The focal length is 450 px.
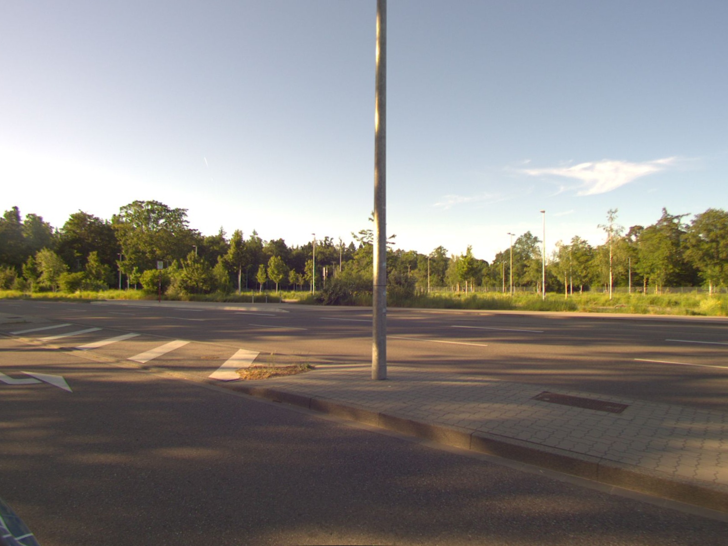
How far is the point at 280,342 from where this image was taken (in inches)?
454

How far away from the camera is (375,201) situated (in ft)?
20.4

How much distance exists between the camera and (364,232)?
31935mm

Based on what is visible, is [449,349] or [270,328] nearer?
[449,349]

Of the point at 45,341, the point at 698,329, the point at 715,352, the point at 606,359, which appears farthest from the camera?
the point at 698,329

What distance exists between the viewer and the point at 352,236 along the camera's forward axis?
103ft

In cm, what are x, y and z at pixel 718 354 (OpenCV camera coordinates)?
(677, 152, 896)

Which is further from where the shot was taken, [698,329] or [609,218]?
[609,218]

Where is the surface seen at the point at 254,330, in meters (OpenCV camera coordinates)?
(-3.56, 1.79, 14.57)

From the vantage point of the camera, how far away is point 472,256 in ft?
154

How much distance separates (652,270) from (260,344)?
68834 mm

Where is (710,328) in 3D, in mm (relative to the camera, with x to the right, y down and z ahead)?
(10433, 1640, 14130)

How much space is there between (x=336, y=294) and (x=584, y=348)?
22.4m

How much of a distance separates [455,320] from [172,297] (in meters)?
33.3

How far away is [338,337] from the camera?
1227cm

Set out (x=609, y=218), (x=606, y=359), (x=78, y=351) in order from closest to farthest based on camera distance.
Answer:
(x=606, y=359) < (x=78, y=351) < (x=609, y=218)

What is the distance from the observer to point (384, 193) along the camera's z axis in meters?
6.24

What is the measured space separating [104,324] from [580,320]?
18.4 m

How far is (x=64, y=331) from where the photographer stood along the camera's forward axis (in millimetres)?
14440

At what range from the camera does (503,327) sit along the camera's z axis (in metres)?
15.0

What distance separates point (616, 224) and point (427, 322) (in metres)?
30.1

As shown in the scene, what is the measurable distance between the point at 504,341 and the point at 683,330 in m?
6.57

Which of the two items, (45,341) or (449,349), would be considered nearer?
(449,349)
